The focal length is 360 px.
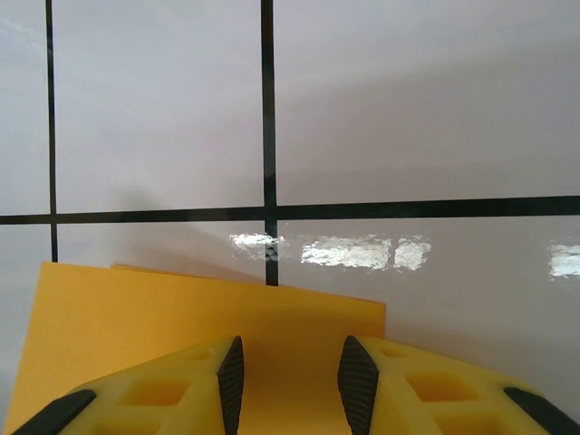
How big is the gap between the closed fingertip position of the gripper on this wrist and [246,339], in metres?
0.018

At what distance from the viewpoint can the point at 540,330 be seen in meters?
0.075

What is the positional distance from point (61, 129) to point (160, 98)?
5.3cm

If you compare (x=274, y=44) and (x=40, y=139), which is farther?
(x=40, y=139)

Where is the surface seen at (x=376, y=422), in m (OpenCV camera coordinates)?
(0.017, 0.039, 0.069)

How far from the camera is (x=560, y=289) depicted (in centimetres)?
7.3

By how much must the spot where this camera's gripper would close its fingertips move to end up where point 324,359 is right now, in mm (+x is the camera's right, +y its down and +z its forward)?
(7, 2, 2)

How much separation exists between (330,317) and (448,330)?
2.8 cm

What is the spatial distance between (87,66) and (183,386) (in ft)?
0.407

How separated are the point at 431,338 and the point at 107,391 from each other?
0.227 feet

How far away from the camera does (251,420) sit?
104 mm

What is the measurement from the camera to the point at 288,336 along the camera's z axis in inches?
3.89

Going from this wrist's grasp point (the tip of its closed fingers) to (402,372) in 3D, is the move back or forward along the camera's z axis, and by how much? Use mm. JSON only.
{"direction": "back", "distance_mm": 24}

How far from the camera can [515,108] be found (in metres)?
0.076

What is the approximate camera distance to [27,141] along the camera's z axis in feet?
0.493

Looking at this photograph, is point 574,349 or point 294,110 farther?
point 294,110

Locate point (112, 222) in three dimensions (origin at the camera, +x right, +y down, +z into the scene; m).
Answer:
(-0.064, 0.000, 0.129)

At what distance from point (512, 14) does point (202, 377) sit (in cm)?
9.8

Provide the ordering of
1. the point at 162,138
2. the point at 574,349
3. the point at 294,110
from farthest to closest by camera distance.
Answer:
the point at 162,138, the point at 294,110, the point at 574,349

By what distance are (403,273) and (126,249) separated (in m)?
0.094

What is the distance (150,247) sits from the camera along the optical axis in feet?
0.397

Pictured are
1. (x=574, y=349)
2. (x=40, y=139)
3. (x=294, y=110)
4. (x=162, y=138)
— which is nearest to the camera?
(x=574, y=349)

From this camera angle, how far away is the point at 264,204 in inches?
4.02

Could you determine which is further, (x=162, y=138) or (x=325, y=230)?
(x=162, y=138)

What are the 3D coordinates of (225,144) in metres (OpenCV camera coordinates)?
(-0.019, -0.023, 0.107)

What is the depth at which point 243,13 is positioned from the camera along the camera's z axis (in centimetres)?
10.4

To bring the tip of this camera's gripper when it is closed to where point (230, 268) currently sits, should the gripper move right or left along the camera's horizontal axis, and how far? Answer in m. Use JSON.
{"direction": "left", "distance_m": 0.020}
